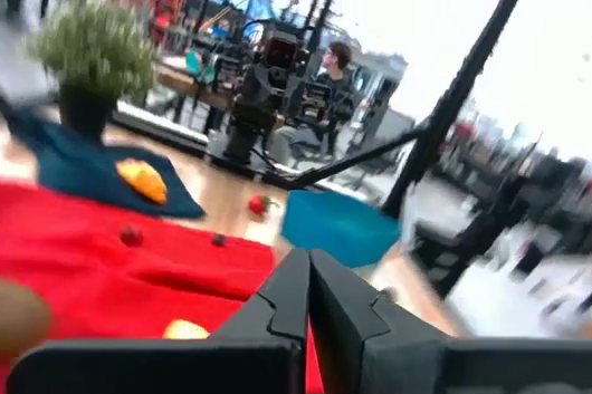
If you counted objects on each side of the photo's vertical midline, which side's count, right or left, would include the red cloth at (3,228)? left
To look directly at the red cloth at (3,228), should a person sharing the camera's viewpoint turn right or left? left
